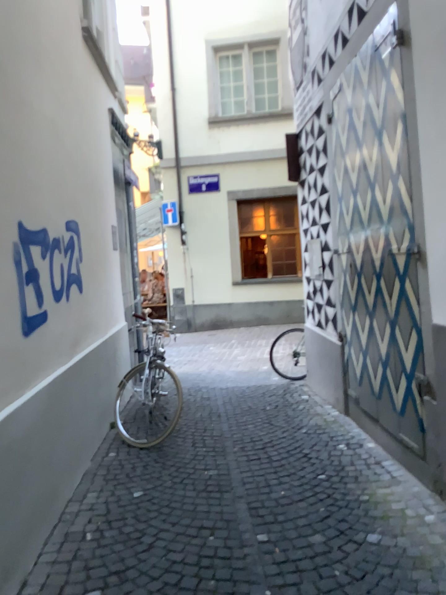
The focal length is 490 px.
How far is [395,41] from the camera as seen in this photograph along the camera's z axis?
2.65 m

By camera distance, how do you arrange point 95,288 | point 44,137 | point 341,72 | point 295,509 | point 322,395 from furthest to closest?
point 322,395
point 95,288
point 341,72
point 44,137
point 295,509

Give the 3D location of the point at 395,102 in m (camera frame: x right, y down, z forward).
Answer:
(0.99, -1.08, 2.78)

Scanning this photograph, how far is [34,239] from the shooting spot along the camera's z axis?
2.73 m

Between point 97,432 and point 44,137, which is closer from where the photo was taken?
point 44,137

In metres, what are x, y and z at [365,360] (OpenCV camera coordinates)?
(1.08, 0.53, 3.70)

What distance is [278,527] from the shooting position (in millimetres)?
2584

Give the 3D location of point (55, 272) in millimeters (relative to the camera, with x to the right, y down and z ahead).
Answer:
(-1059, -121, 3105)

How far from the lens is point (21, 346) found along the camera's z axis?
2.40 m

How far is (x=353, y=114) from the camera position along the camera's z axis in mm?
3508

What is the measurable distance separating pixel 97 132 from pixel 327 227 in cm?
249

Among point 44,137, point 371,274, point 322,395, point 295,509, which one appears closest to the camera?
point 295,509

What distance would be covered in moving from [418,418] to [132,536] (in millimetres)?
1726

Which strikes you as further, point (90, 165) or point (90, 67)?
point (90, 67)

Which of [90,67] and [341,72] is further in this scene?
[90,67]

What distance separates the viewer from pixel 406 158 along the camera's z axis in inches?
106

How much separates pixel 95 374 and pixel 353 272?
7.31 feet

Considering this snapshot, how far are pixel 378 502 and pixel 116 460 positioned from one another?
73.1 inches

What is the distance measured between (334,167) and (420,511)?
2.66 meters

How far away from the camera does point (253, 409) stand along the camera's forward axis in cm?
481

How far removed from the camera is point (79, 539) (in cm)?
249

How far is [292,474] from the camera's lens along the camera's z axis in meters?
3.24

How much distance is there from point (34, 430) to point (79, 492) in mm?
814
